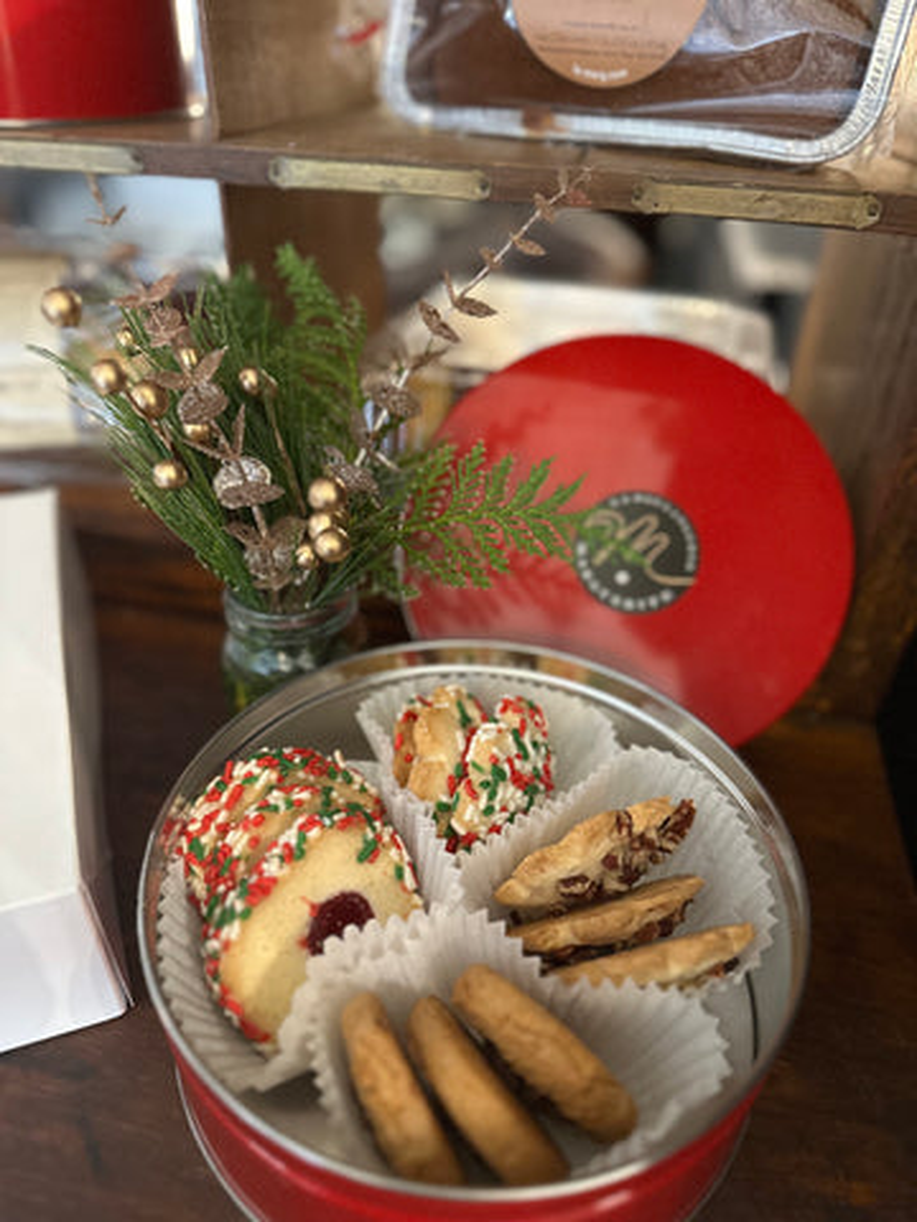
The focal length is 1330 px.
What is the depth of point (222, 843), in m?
0.381
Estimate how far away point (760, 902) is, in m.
0.389
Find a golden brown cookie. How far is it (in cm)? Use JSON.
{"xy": [612, 922], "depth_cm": 37.3}
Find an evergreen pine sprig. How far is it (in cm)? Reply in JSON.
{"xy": [306, 439], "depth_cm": 43.2}
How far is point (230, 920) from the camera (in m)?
0.363
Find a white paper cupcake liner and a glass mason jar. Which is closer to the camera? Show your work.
White paper cupcake liner: pixel (607, 1022), depth ≈ 36.4 cm
Glass mason jar: pixel (284, 642), depth ≈ 45.0 cm
Comparison: 36.4 < 45.0
Answer: white paper cupcake liner
